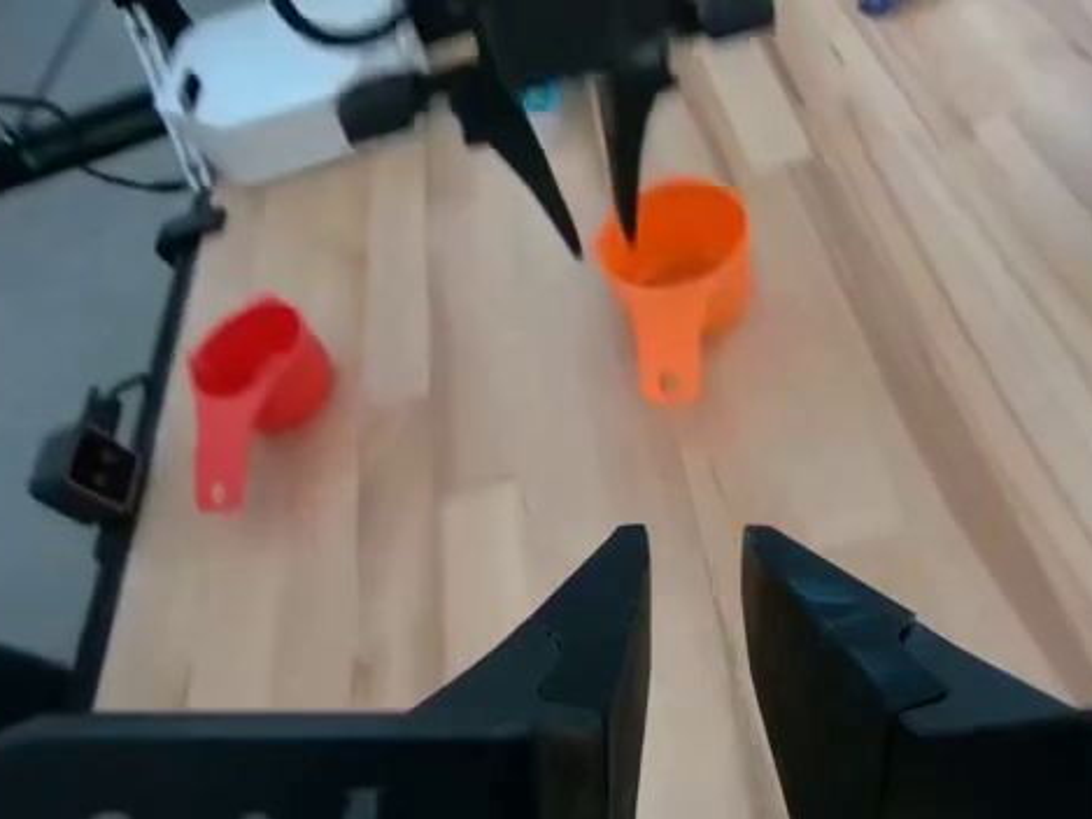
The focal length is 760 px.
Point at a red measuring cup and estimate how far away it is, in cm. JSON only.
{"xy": [268, 406], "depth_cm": 44.8}
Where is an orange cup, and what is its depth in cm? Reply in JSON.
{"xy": [697, 210], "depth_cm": 41.5}
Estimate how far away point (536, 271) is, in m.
0.50
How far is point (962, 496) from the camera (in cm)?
34.9
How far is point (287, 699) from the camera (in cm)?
37.3
